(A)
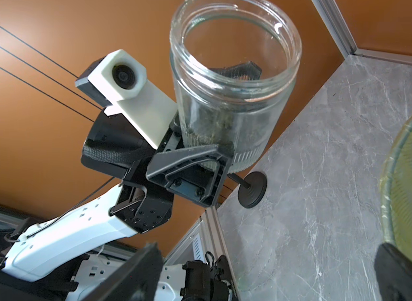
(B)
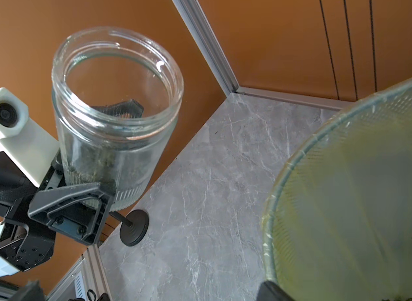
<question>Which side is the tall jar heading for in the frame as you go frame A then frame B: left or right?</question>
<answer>left</answer>
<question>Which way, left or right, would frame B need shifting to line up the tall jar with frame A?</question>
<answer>right</answer>
